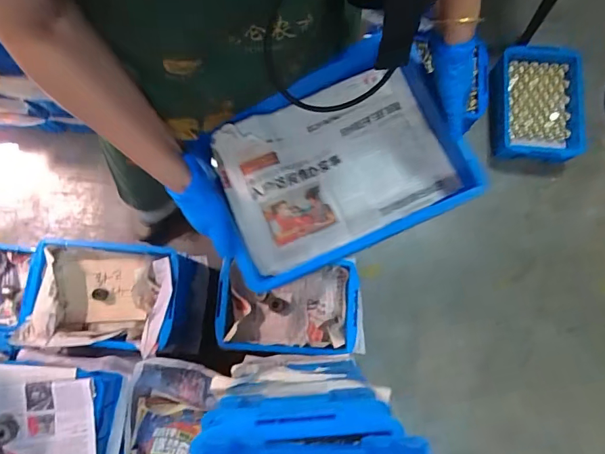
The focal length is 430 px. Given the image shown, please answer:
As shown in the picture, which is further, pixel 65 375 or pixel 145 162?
pixel 65 375

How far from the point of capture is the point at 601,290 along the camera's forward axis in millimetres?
1297

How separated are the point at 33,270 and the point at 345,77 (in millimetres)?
908

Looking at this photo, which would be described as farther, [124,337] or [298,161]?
[124,337]

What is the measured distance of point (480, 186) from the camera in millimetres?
540

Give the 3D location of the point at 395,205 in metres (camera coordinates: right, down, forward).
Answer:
(0.133, -0.030, 0.608)

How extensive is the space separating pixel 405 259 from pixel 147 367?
0.791 meters

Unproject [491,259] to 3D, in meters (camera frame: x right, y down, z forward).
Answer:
(0.605, 0.103, 1.364)

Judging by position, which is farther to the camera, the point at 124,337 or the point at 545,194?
the point at 545,194

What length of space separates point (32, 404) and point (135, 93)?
2.352 ft

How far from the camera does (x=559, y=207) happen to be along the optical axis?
132.3cm

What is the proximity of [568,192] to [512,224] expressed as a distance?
183mm

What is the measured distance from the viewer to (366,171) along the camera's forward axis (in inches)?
24.51

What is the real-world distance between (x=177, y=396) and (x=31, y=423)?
0.905 ft

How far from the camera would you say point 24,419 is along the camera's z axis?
2.716 feet

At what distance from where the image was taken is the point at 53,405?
0.831 meters

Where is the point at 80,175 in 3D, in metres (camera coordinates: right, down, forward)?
(-0.712, -0.166, 1.371)

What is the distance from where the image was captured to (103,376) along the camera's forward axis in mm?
944

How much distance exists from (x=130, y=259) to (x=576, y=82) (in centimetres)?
135.4

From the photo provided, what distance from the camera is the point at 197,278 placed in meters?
1.194

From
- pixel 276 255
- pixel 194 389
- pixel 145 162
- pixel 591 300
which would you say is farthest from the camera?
pixel 591 300

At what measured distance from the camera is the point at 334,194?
625 millimetres

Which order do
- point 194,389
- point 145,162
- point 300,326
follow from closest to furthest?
point 145,162 → point 194,389 → point 300,326
